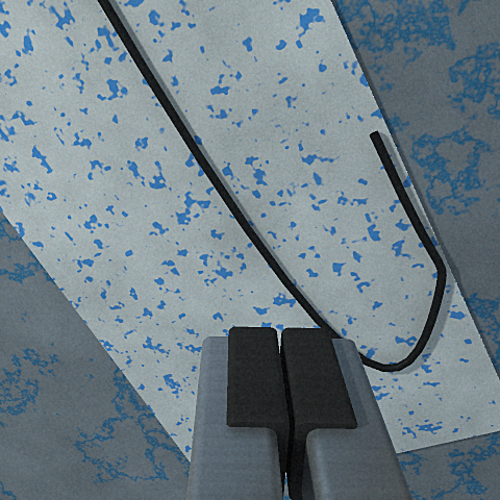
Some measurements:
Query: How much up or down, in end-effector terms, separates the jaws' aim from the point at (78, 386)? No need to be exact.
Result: down: 6 inches
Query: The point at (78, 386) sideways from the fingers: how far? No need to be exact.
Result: left: 4 inches
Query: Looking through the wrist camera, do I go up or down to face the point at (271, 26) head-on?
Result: up
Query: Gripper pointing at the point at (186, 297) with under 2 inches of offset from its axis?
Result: no
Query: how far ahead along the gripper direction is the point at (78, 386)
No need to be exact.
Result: 8 inches
